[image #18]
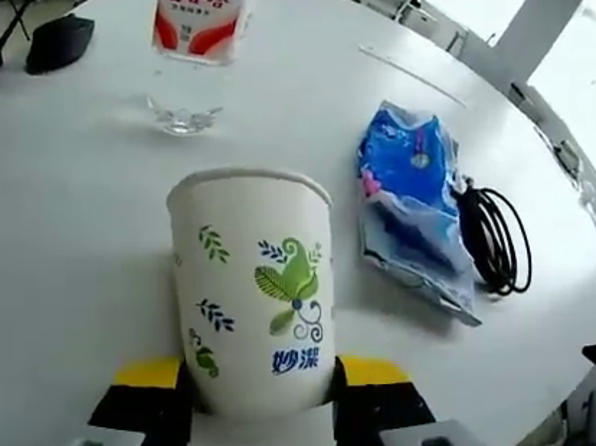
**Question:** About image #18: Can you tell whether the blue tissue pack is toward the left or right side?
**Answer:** right

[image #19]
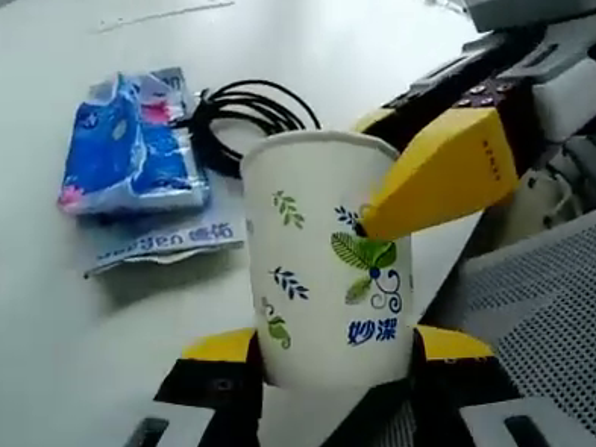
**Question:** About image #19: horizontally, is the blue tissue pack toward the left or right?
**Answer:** left

